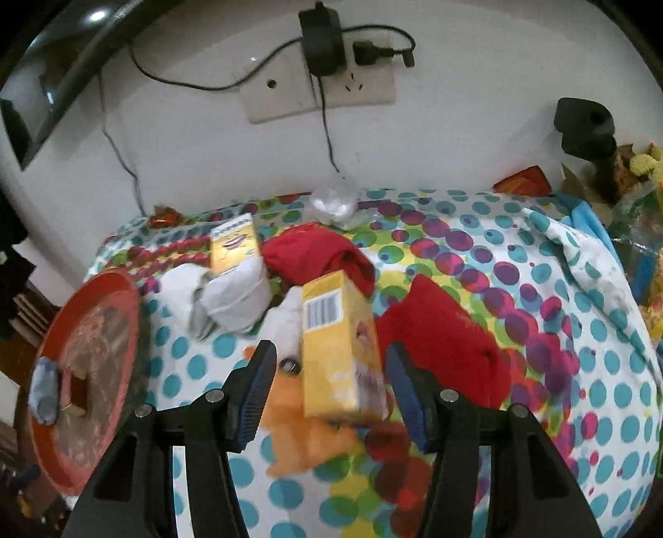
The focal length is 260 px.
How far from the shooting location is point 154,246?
0.341 meters

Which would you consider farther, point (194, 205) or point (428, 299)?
point (194, 205)

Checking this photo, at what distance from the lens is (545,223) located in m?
0.180

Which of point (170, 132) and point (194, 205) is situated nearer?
point (170, 132)

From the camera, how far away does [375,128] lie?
25.1 centimetres

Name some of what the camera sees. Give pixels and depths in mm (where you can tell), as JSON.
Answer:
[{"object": "wall socket", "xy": [314, 95], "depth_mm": 222}, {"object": "crumpled plastic bag", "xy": [335, 205], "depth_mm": 256}, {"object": "black stand", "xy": [588, 135]}, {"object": "orange plush toy", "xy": [298, 435], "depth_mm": 114}, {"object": "yellow box", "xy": [337, 351], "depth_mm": 129}]

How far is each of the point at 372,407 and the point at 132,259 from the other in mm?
422

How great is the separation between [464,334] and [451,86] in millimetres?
255

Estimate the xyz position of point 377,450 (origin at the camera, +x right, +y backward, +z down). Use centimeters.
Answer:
(3.0, -13.6, 10.9)

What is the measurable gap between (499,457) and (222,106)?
14.86 inches

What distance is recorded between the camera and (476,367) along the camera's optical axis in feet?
0.363

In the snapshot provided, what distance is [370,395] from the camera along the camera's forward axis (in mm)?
124

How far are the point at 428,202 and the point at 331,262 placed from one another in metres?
0.177

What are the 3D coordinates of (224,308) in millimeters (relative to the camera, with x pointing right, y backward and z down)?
(-83, -184, 21)

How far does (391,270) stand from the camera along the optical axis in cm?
22.7

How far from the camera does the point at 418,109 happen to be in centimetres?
22.3

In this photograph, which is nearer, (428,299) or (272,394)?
(272,394)

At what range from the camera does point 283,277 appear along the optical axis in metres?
0.219
